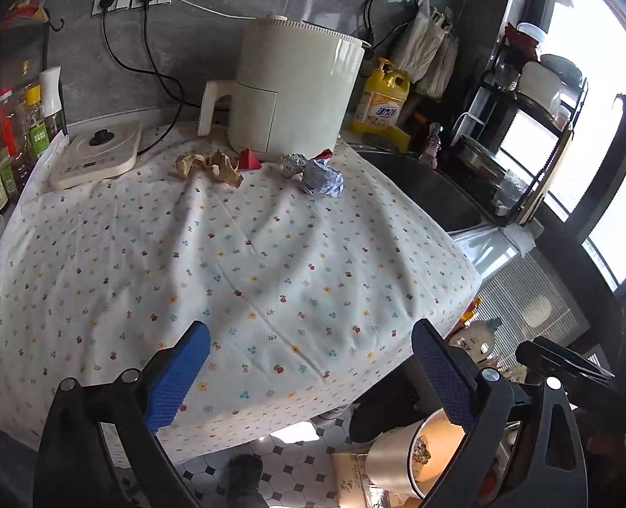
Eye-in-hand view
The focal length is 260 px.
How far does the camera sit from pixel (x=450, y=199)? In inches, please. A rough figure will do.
Close to 25 in.
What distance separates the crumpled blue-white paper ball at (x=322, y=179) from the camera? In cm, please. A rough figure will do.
I'd estimate 35 cm.
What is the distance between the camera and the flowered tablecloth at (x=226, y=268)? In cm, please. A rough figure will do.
Its depth is about 26 cm.
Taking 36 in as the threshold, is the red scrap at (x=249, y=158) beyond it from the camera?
no
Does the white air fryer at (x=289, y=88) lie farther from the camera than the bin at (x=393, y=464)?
no
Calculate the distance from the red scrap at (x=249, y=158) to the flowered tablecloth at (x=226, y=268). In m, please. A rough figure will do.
The distance is about 0.21 m.
